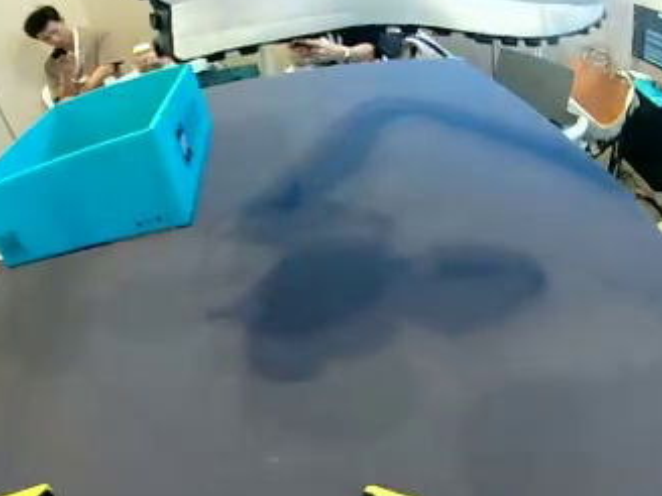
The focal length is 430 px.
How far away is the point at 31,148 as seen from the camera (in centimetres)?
60.3

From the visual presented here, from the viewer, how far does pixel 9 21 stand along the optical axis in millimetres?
1728

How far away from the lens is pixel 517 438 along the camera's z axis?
10.95 inches

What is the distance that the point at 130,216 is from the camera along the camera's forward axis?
1.630 feet

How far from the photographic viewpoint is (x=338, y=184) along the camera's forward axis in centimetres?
56.3

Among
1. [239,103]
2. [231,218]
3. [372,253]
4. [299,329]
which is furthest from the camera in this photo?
[239,103]

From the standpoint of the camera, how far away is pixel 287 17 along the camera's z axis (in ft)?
0.625

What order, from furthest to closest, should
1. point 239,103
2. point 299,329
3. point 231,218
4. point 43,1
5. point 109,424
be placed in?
point 43,1 > point 239,103 > point 231,218 > point 299,329 > point 109,424

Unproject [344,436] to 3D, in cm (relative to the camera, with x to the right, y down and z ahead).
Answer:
(1.4, 13.4, 28.9)

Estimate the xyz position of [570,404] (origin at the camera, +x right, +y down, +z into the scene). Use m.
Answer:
(0.205, 0.110, 0.295)

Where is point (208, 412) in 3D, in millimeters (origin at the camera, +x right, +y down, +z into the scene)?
(-94, 130, 309)

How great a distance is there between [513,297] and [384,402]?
17.4cm

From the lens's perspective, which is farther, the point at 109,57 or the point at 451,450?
the point at 109,57

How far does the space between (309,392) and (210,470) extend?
0.322ft

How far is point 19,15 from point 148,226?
7.914ft

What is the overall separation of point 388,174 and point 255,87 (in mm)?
547

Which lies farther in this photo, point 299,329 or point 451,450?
point 299,329

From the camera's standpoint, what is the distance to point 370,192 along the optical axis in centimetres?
54.3

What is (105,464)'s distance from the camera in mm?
269

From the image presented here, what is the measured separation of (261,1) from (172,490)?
1.039ft

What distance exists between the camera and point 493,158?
1.990 ft

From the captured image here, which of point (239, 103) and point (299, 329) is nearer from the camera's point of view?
point (299, 329)

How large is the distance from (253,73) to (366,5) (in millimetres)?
2210
